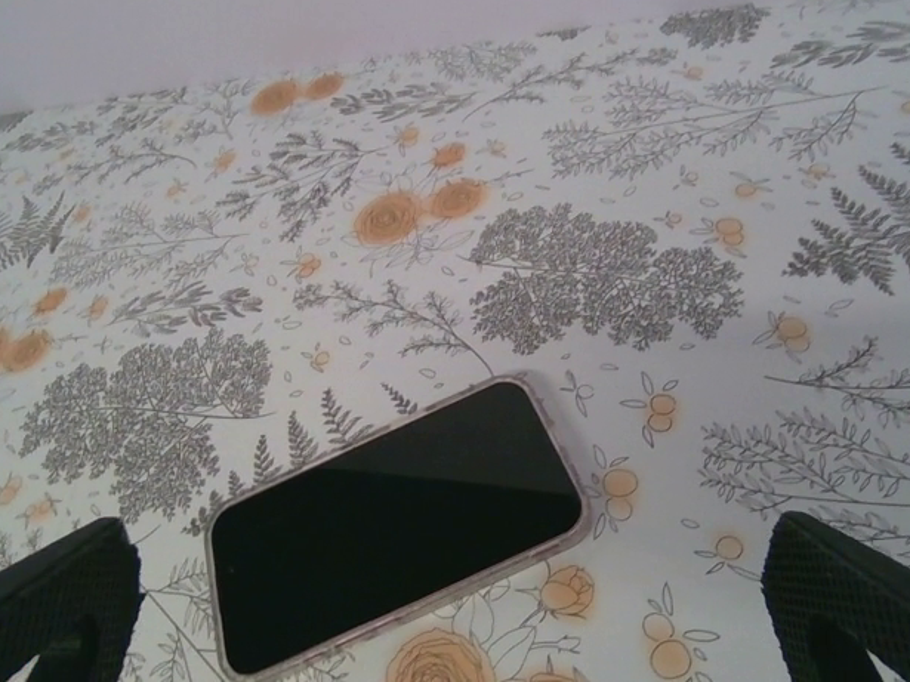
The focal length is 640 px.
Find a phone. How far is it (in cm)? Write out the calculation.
Pixel: (434, 508)
Edges: (216, 608), (559, 449)
Apparent size = √((559 - 216)² + (608 - 449)²) = 378 px
True size ≈ 14.8 cm
Distance from the camera = focal length × true size / apparent size = 640 × 14.8 / 378 = 25.1 cm
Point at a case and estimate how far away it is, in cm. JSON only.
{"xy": [573, 534], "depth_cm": 22.9}
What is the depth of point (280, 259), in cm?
36.9
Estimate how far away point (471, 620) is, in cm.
22.9
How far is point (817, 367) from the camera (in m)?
0.244
